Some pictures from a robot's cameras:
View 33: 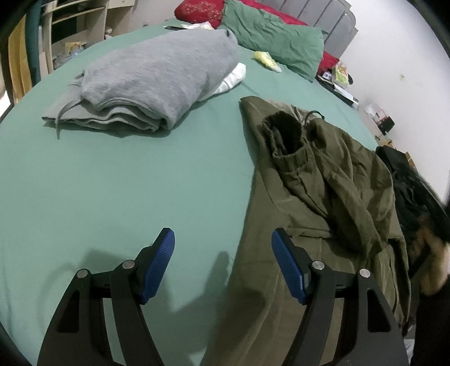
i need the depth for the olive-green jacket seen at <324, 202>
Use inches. 9.0
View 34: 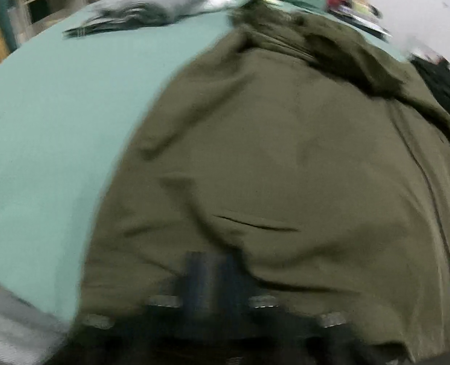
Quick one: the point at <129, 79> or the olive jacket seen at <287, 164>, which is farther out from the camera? point at <129, 79>
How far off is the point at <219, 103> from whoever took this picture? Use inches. 7.6
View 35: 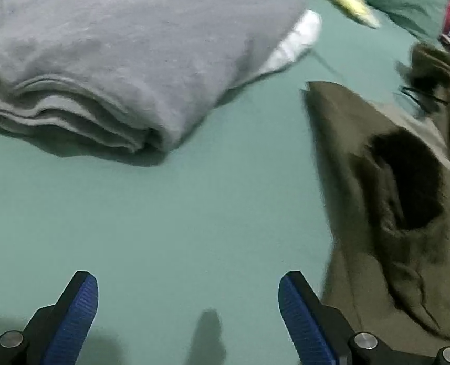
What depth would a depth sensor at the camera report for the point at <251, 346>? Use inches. 6.3
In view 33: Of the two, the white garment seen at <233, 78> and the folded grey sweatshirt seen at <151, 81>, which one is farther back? white garment
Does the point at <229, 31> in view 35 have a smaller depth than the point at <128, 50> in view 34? yes
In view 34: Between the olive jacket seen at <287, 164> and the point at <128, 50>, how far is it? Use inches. 11.2
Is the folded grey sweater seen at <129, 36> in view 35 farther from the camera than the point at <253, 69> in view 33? no
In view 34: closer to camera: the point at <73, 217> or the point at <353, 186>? point at <73, 217>
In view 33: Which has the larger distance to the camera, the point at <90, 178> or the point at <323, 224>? point at <323, 224>
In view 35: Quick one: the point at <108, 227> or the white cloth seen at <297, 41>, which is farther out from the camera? white cloth seen at <297, 41>
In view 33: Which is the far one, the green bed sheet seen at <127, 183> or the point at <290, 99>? point at <290, 99>
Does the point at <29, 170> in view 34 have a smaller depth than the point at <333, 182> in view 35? yes
